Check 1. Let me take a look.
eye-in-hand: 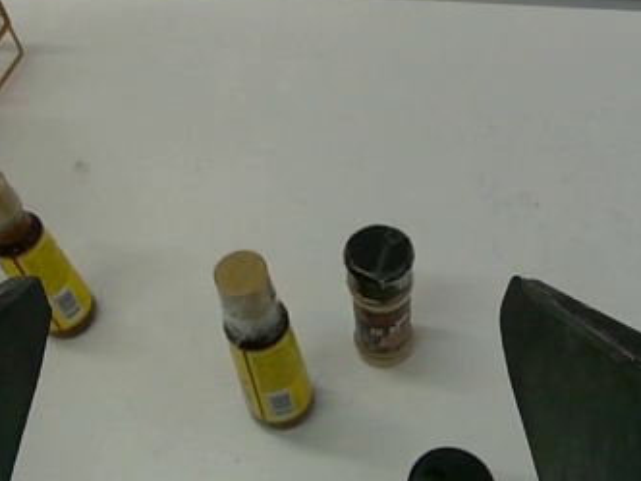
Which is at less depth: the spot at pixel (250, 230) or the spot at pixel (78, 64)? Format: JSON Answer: {"answer": "spot at pixel (250, 230)"}
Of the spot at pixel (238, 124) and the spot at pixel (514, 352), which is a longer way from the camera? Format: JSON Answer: {"answer": "spot at pixel (238, 124)"}
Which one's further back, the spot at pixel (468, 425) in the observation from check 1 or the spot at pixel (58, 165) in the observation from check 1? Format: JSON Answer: {"answer": "spot at pixel (58, 165) in the observation from check 1"}
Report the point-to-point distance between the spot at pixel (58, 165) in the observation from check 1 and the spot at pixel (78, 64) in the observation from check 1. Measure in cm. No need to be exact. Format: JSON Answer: {"answer_cm": 14}
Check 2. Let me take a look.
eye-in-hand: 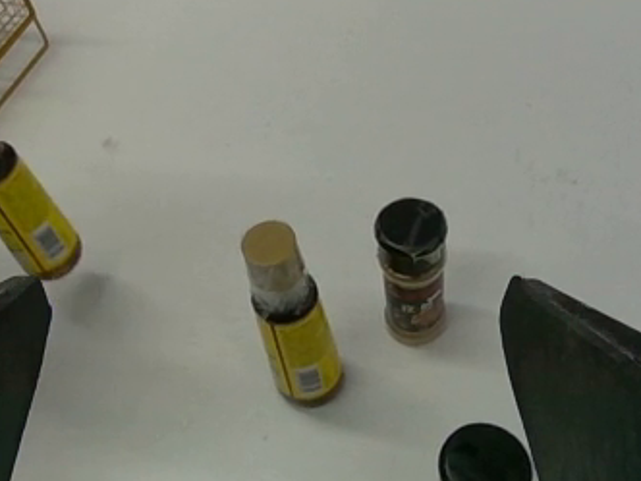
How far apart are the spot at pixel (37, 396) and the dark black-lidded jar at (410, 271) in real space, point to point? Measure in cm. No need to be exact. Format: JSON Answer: {"answer_cm": 27}
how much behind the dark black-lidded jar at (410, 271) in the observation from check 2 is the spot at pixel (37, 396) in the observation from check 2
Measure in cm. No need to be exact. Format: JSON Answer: {"answer_cm": 8}
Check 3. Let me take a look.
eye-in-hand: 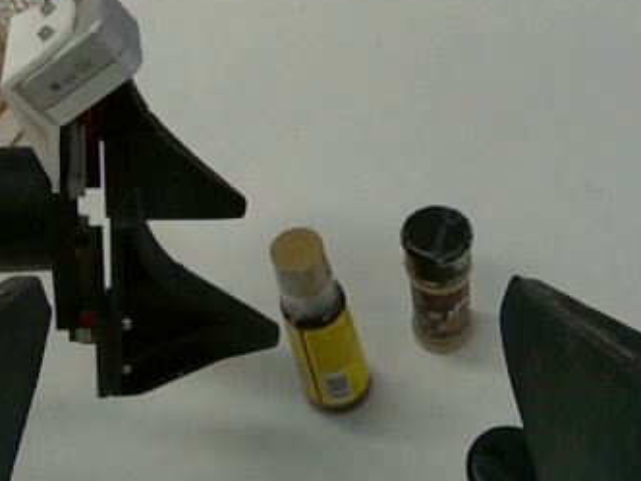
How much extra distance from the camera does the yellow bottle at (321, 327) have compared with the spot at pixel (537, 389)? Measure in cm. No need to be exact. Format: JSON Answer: {"answer_cm": 28}
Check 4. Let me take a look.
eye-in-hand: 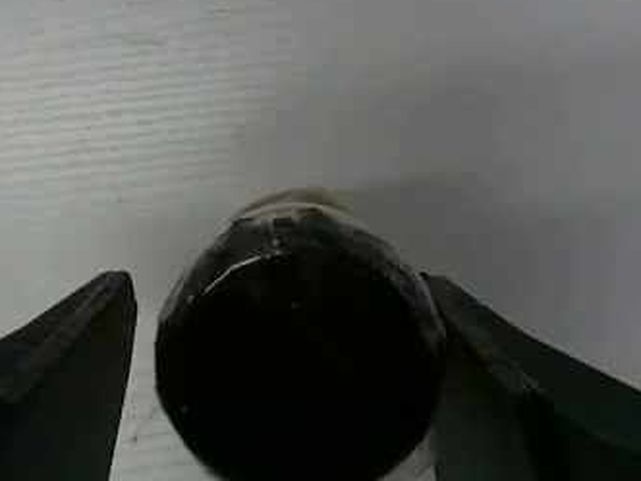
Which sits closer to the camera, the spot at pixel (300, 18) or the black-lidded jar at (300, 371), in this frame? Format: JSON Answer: {"answer": "black-lidded jar at (300, 371)"}
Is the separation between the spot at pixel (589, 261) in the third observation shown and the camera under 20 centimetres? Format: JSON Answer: {"answer": false}
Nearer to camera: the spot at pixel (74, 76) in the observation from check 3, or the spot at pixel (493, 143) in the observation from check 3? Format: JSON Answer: {"answer": "spot at pixel (74, 76) in the observation from check 3"}
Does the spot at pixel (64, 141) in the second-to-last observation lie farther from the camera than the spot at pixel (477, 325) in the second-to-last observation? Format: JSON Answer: {"answer": false}
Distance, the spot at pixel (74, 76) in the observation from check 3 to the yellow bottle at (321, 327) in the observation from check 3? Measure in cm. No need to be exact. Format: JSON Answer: {"answer_cm": 20}
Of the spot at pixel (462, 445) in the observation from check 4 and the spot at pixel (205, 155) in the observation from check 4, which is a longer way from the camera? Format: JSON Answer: {"answer": "spot at pixel (205, 155) in the observation from check 4"}
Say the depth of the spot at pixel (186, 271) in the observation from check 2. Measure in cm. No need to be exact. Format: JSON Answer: {"answer_cm": 56}
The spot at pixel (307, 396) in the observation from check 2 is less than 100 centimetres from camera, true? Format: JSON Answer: {"answer": true}
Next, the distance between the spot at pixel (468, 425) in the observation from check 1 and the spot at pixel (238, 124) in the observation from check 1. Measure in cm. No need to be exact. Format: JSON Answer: {"answer_cm": 32}
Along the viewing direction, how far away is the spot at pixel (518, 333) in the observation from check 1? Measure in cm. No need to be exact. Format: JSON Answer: {"answer_cm": 14}
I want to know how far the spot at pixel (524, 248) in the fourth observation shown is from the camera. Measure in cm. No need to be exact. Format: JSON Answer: {"answer_cm": 21}
